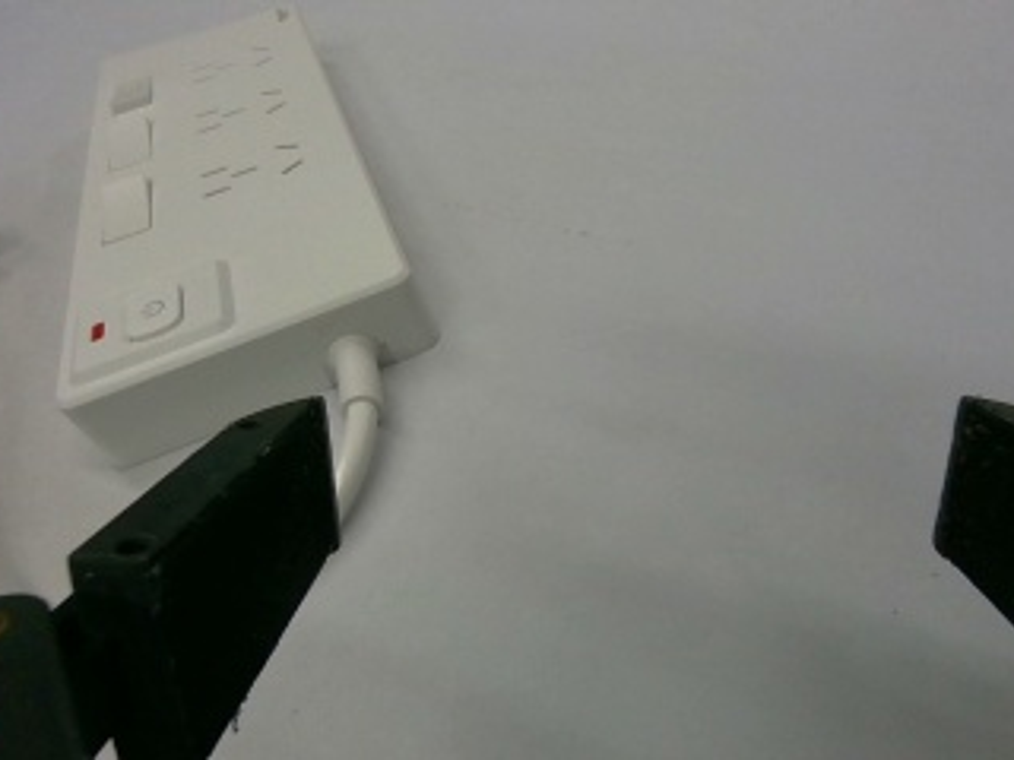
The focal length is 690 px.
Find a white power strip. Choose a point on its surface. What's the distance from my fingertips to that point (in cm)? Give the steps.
Where the fingertips would meet: at (626, 419), depth ≈ 11.2 cm
White power strip: at (239, 261), depth ≈ 18.0 cm
Ahead = object depth − fingertip depth = 18.0 − 11.2 = 6.8 cm
Right of the fingertips ≈ -9.6 cm
Down from the fingertips ≈ -3.8 cm
Total distance = √(ahead² + right² + down²) = √(6.8² + (-9.6)² + (-3.8)²) = 12.4 cm
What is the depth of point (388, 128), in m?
0.27
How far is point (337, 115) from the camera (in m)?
0.23
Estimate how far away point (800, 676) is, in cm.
11.9
